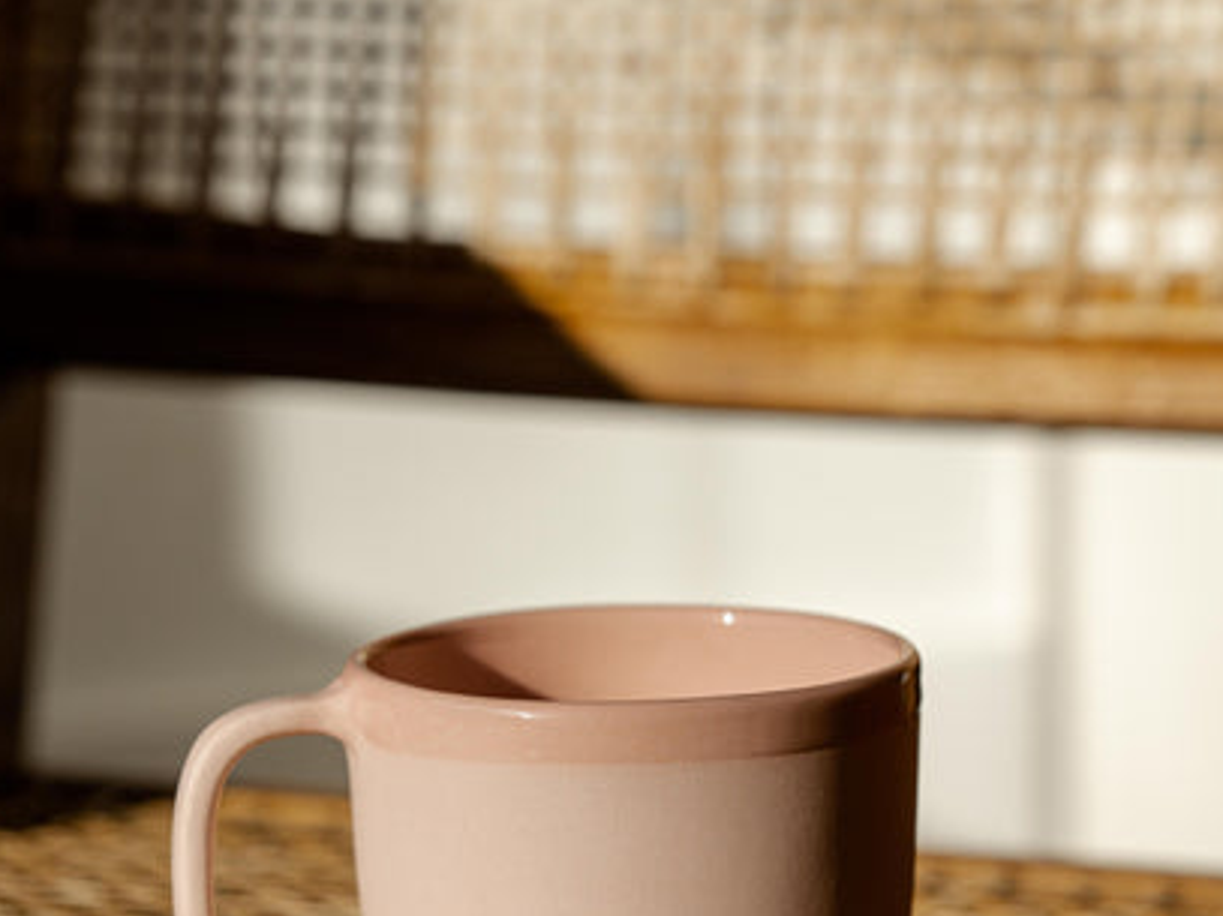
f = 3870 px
Q: What depth does the camera see the mug handle at? Tell me briefly.
A: About 0.622 m.
Q: How far away does the mug rim sit from the point where this was shot? Tell me briefly.
A: Maybe 0.577 m.
Q: what length is the mug rim
Tell me briefly.
A: 0.085 m.
